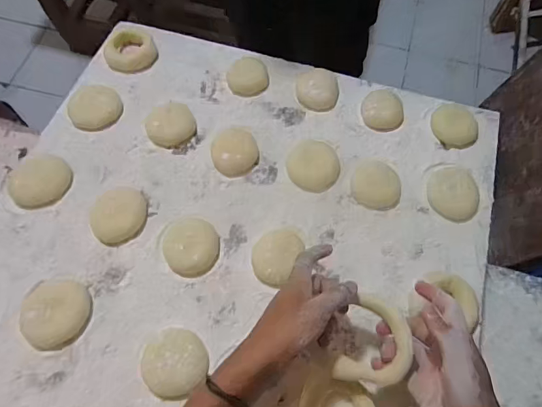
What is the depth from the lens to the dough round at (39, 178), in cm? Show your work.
Edges: (7, 180), (72, 180)
Actual size parallel to the image plane ≈ 7.9 cm
Apparent size = 72 - 7 = 65 px
Focal length ≈ 410 px
Distance from the camera = focal length * actual size / apparent size = 410 * 7.9 / 65 = 49.8 cm
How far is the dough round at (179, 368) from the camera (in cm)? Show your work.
Edges: (173, 327), (173, 400)
Actual size parallel to the image plane ≈ 7.3 cm
Apparent size = 400 - 327 = 73 px
Distance from the camera = focal length * actual size / apparent size = 410 * 7.3 / 73 = 41.0 cm
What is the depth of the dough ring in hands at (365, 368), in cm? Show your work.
Edges: (377, 298), (347, 381)
Actual size parallel to the image plane ≈ 8.3 cm
Apparent size = sqrt((377 - 347)^2 + (381 - 298)^2) = 88 px
Distance from the camera = focal length * actual size / apparent size = 410 * 8.3 / 88 = 38.7 cm
